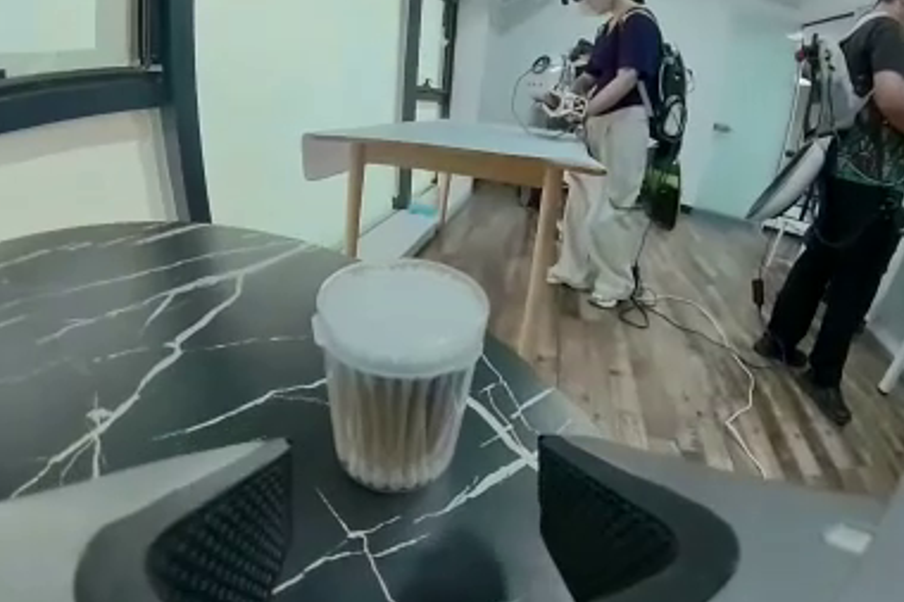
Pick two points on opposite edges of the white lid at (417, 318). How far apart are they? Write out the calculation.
Actual size ≈ 5.2 cm
Edge pixels: (315, 318), (486, 318)
Size in the image = 486 - 315 = 171 px
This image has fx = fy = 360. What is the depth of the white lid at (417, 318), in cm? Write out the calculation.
Depth = focal length * actual size / size in the image = 360 * 5.2 / 171 = 10.9 cm
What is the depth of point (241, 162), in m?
1.134
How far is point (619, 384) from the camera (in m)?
1.185
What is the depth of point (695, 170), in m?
3.204
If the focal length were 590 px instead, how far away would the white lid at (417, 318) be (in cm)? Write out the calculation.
Depth = focal length * actual size / size in the image = 590 * 5.2 / 171 = 17.9 cm
